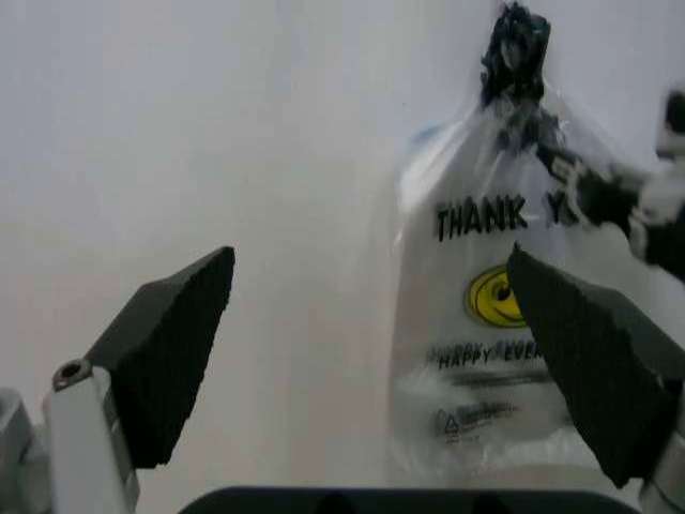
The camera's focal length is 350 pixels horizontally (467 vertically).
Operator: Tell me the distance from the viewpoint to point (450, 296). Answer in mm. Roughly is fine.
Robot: 456 mm
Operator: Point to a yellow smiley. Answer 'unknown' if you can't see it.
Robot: (495, 297)
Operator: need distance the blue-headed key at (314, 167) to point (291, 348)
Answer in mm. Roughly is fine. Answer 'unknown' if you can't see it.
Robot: unknown
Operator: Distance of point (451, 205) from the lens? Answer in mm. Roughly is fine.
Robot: 441 mm
